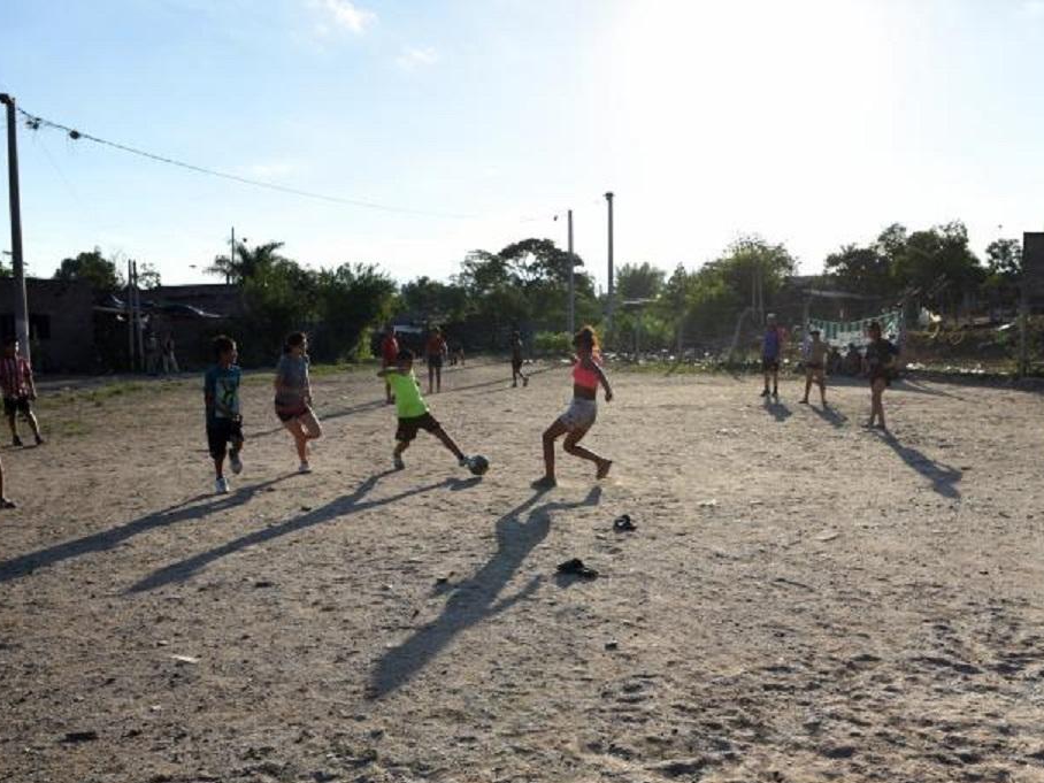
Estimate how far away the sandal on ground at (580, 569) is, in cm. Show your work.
Edge pixels: (556, 566), (599, 573)
Physical size ≈ 30.0 cm
Size in pixels = √((599 − 556)² + (573 − 566)²) = 44 px
Focal length ≈ 970 px
Depth = focal length × physical size ÷ size in pixels = 970 × 30.0 ÷ 44 = 661.4 cm
